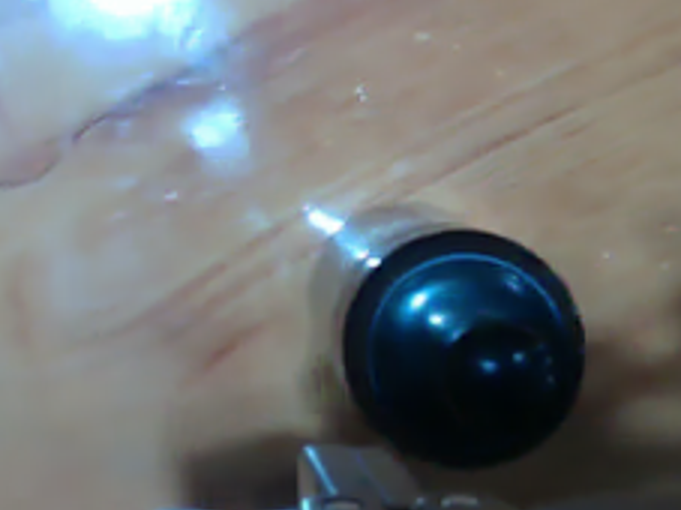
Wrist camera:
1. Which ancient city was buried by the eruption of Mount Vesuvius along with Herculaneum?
Pompeii was buried by the eruption in AD 79.
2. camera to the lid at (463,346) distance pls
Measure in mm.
About 339 millimeters.
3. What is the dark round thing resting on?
It is on a shiny surface with a wood-grain look.
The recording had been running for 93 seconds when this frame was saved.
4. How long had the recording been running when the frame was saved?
93 seconds
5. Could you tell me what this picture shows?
A blurry close-up looks down on a shiny, dark round object on a glossy wood-grained surface, with part of a metallic gripper at the bottom edge.
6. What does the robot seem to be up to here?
Apparently reaching for a round object
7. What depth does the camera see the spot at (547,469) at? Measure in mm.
About 502 millimeters from the camera.
